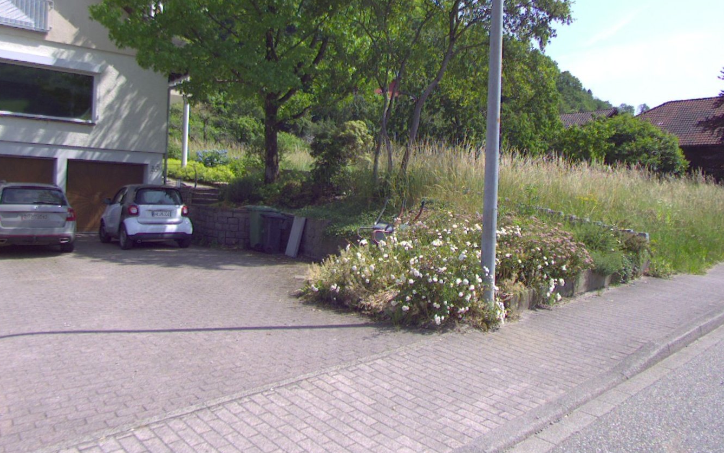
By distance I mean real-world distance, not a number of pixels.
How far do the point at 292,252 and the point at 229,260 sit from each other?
1.88m

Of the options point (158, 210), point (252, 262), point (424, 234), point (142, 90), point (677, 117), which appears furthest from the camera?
point (677, 117)

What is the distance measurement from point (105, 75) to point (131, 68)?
835mm

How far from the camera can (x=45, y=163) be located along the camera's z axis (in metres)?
15.0

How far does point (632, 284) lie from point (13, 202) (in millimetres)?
10763

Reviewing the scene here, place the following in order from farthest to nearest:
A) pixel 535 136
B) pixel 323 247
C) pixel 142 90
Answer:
1. pixel 535 136
2. pixel 142 90
3. pixel 323 247

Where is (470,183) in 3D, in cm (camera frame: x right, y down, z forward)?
(223, -85, 1129)

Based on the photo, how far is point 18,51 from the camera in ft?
45.6

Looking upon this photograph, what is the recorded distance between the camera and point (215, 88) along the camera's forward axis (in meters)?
15.2

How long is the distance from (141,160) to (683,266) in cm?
1435

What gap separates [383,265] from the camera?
6.53 m

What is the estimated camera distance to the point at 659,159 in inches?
1486

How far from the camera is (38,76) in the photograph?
59.4ft

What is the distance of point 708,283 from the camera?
830 centimetres

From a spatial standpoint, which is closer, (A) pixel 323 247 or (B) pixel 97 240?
(A) pixel 323 247

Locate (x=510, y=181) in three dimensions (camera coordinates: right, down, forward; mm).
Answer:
(2747, -808, 10149)

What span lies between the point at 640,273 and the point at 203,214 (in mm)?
10337

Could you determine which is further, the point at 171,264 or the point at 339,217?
the point at 339,217

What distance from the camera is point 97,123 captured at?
50.9ft

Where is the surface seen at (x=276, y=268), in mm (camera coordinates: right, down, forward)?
(-1555, 732, 9760)

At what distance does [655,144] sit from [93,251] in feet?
124

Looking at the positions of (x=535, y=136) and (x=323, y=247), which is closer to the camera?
(x=323, y=247)

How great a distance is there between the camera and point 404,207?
9394mm
